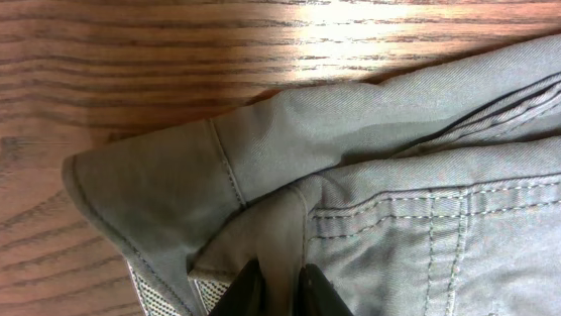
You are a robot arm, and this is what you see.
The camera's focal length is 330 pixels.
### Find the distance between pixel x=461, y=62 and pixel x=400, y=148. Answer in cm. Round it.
3 cm

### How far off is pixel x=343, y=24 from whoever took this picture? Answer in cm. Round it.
9 cm

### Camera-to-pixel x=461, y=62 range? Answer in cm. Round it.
10 cm

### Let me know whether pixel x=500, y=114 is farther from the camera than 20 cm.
no

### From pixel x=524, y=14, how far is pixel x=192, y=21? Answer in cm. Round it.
10 cm

